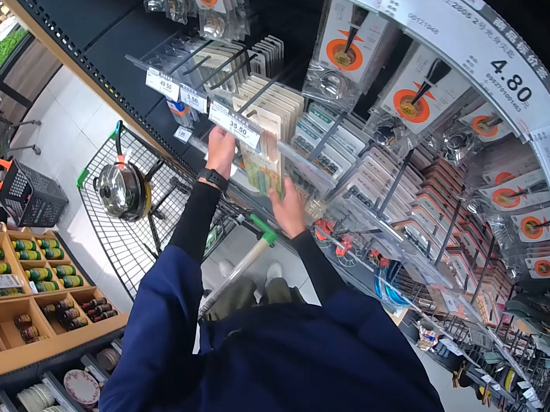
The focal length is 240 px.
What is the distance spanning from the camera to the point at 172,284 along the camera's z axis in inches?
14.01

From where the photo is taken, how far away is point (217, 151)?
17.03 inches

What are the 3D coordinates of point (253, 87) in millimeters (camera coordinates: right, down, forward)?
(-38, -217, 401)

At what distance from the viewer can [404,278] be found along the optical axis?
35.13 inches

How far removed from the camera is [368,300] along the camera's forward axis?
0.41 meters

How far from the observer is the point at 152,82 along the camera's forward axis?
0.38 m

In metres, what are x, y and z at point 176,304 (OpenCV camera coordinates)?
(-0.160, 0.159, 0.342)

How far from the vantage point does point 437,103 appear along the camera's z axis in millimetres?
185

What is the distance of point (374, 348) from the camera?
0.996ft

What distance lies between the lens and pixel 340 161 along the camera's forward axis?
39.5 cm

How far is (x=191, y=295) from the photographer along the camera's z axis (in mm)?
377
